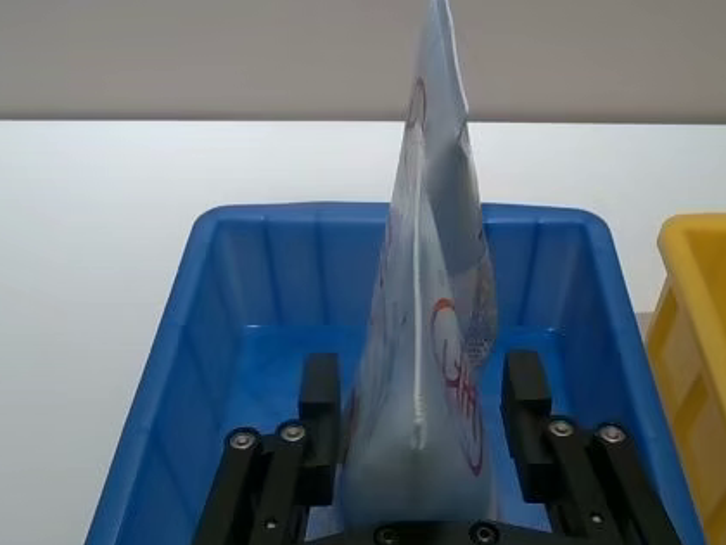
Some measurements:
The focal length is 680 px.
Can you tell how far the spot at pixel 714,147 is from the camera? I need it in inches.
The camera is 19 inches from the spot at pixel 714,147.
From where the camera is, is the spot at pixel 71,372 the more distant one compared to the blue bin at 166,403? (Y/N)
Y
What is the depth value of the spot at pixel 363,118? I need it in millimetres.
Approximately 480 millimetres.
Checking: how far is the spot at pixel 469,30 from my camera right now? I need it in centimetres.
It's 43 centimetres away.
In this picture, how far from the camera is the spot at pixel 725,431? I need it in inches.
Estimated at 10 inches.
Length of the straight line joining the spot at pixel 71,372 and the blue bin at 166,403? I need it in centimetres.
Just about 10 centimetres.
